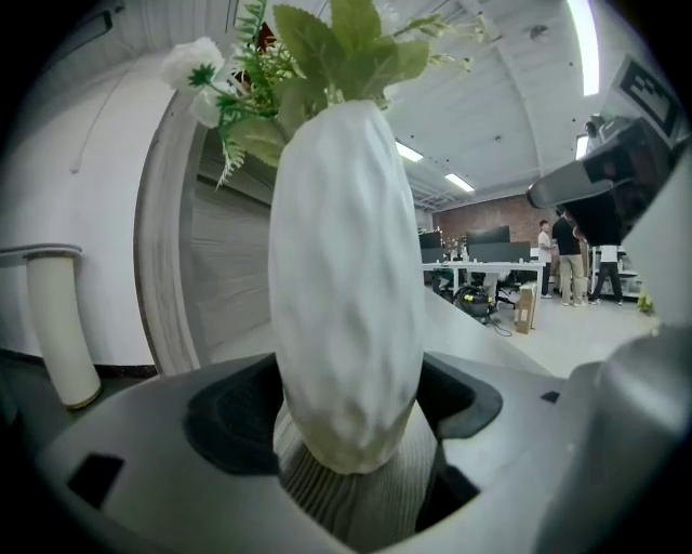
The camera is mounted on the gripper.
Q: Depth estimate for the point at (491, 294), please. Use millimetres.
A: 2065 millimetres or so.
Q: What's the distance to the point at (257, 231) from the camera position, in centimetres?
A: Estimated at 33.4 centimetres.
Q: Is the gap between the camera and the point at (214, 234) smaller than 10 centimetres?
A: Nope
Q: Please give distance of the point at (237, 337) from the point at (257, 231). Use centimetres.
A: About 22.9 centimetres.
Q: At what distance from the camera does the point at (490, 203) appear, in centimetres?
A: Somewhere near 361.5 centimetres.
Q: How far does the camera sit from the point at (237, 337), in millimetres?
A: Depth: 267 millimetres.
